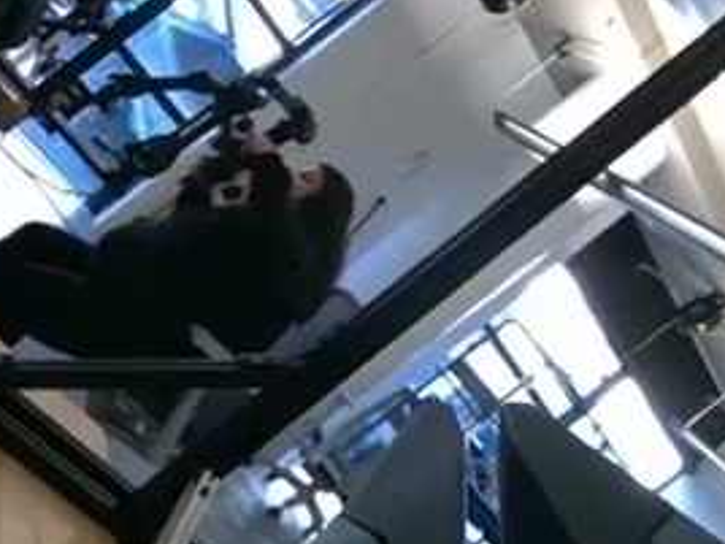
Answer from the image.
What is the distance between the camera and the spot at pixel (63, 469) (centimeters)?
79.6 cm from the camera.

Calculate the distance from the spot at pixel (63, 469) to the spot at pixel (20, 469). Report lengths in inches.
I'd say 1.6 in.

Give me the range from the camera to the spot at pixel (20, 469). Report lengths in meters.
I'd say 0.766 m.

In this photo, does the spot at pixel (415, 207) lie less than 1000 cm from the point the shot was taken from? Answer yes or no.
yes

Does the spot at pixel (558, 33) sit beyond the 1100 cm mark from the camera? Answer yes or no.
no

